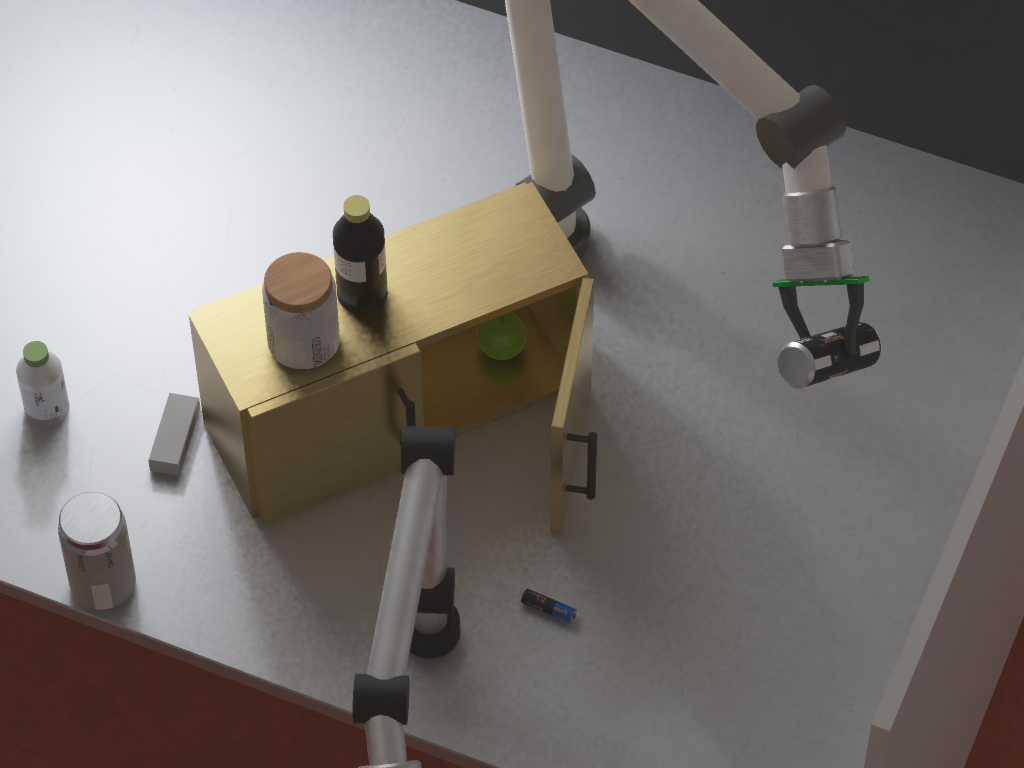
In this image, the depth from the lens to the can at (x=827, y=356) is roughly 3.87m.
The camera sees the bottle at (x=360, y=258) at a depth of 3.92m.
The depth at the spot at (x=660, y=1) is 3.85m.
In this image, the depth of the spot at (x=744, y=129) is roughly 4.46m.
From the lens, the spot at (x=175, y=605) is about 4.06m away.
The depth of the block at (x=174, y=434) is 4.17m.
